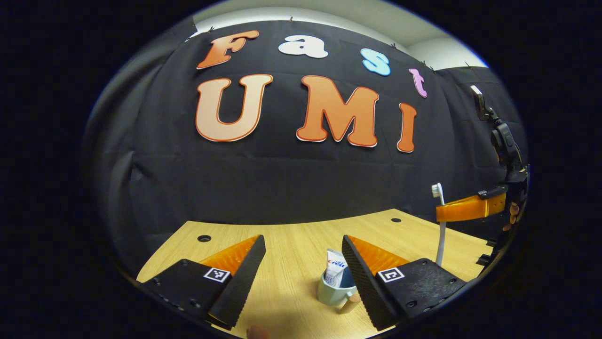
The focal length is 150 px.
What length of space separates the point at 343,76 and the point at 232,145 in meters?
0.613

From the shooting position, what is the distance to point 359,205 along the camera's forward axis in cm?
68.0

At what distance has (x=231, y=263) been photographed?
84 millimetres

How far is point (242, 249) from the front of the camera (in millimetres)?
108

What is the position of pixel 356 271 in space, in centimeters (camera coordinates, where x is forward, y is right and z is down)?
(8.9, 4.3, 8.8)

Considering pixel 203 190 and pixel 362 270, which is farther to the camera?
pixel 203 190

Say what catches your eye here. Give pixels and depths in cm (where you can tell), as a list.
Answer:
- white toothbrush [441,245]
- toothpaste tube [336,272]
- wooden desktop [291,273]: 31.1 cm
- pale blue cup [332,293]

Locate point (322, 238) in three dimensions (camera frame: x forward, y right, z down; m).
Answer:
(0.510, 0.081, 0.275)

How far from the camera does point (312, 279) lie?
11.22 inches

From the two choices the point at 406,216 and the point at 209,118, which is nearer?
the point at 209,118

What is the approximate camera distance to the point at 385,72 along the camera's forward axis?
55.9cm

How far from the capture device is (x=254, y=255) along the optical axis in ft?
0.352

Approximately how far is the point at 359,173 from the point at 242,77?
27.64 inches

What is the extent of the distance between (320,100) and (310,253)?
2.129 ft

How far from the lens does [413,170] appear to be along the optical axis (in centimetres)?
71.3

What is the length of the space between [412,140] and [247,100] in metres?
0.871

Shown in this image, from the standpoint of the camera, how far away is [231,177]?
535mm
